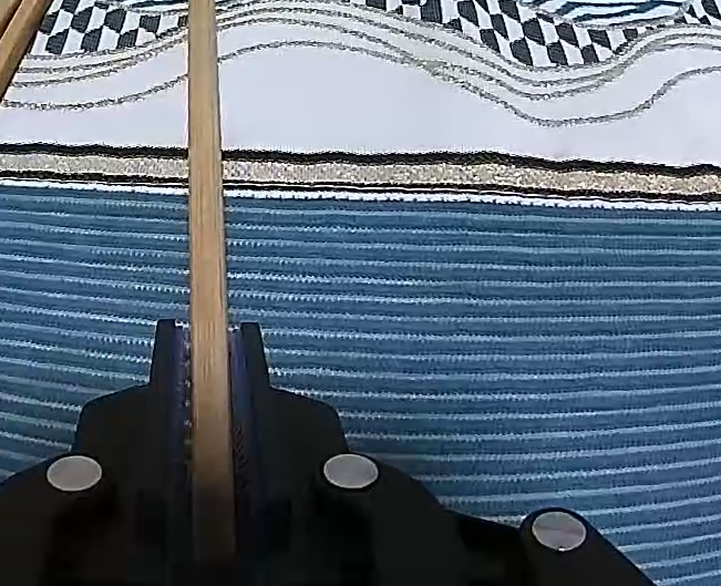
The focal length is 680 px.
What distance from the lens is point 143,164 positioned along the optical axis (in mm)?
148

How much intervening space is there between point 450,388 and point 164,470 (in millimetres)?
65

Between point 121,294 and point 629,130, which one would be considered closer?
point 121,294

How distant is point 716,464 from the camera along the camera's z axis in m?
0.129

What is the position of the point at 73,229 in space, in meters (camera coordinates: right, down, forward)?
(-0.063, -0.013, 0.140)

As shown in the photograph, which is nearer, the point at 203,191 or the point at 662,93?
the point at 203,191

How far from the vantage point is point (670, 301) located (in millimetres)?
143

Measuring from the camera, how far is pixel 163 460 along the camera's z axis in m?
0.084

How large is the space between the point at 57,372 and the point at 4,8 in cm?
11.0

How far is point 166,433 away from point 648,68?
15.4 centimetres

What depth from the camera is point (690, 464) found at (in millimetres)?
129

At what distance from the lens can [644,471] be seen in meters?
0.128

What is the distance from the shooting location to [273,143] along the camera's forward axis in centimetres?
15.2

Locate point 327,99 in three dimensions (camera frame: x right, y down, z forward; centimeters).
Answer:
(-0.7, -4.6, 15.8)

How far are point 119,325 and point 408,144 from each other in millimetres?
76

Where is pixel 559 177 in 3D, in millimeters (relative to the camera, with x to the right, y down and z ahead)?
(47, -25, 154)

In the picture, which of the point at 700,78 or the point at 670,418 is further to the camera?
the point at 700,78

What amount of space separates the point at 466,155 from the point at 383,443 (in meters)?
0.068

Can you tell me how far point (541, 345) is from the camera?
13.7cm

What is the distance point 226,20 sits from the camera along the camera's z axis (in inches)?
6.58

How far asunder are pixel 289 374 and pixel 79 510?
6.1 cm
